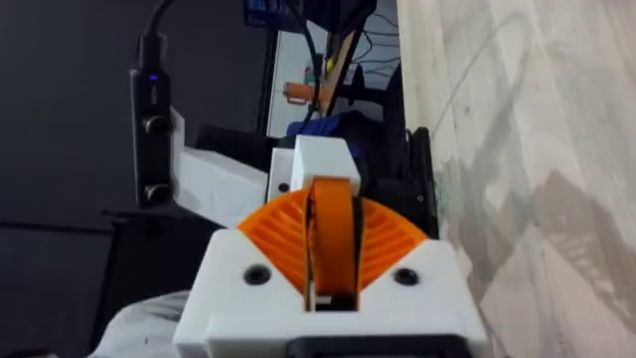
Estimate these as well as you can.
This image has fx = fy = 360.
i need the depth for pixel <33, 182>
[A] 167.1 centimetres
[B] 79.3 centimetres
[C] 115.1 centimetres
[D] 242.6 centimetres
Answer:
A
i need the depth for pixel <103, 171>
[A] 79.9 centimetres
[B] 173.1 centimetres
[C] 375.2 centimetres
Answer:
B
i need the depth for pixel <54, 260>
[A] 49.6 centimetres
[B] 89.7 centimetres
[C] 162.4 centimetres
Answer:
C
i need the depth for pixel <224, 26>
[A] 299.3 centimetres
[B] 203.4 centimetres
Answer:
B
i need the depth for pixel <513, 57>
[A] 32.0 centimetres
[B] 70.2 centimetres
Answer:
A
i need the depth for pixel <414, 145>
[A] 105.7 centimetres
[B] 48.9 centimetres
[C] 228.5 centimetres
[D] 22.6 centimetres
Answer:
B
